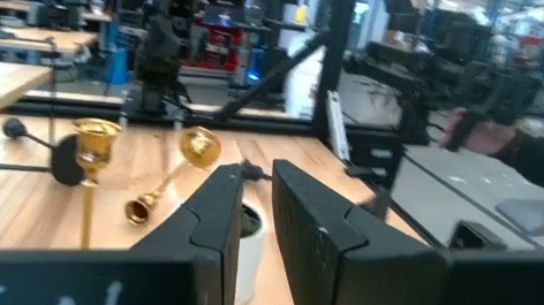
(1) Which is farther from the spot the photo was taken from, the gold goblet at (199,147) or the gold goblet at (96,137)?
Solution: the gold goblet at (199,147)
